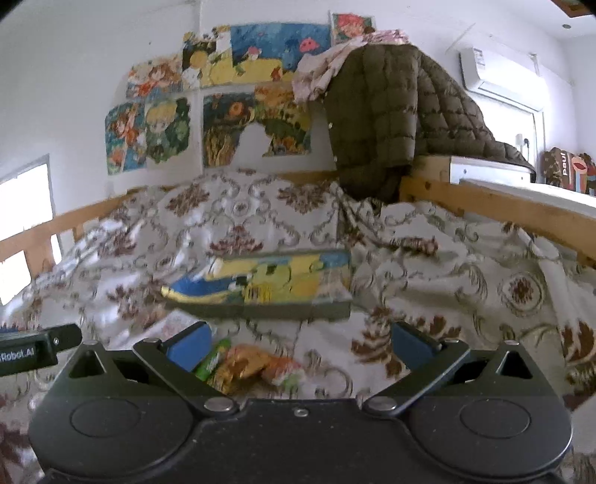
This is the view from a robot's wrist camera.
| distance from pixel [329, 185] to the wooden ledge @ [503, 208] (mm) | 776 |
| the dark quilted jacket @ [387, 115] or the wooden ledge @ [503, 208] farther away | dark quilted jacket |
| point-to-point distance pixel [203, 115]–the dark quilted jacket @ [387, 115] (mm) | 885 |
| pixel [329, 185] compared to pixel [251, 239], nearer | pixel [251, 239] |
